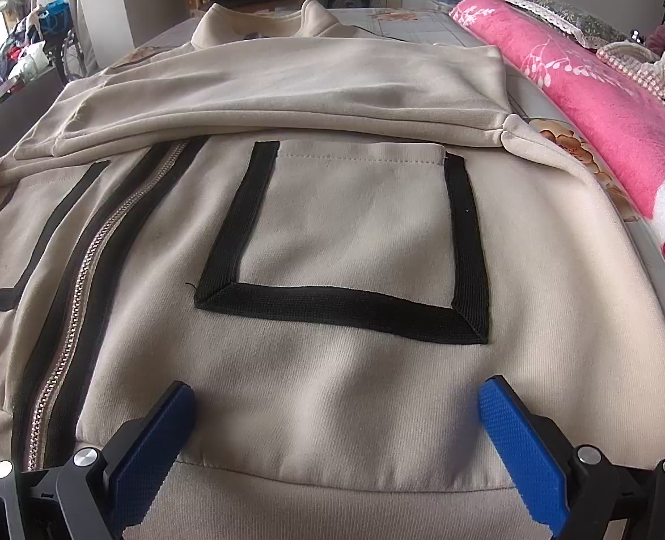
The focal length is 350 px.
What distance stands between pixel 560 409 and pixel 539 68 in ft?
1.345

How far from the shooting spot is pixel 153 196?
0.561ft

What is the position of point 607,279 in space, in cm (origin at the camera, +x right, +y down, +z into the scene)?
(12.2, 0.2, 12.0)

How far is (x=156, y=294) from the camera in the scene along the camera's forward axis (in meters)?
0.127

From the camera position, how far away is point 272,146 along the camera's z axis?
0.639 ft

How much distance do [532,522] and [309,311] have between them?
0.109 metres

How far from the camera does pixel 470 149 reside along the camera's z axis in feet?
0.639

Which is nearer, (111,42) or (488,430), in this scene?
(488,430)

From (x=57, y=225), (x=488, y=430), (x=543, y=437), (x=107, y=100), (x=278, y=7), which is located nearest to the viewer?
(x=543, y=437)

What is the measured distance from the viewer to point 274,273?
13.7cm

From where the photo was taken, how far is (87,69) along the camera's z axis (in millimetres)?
1322

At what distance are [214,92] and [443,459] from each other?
0.935 feet

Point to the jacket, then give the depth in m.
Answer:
[339,253], 0.145 m

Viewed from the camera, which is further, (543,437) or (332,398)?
(332,398)

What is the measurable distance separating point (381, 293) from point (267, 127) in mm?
139

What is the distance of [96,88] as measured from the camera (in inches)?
10.36

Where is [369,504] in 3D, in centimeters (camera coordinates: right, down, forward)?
(1.1, 6.7, 8.3)

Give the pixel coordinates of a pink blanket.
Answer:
[623,139]

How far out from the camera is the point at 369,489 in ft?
0.280
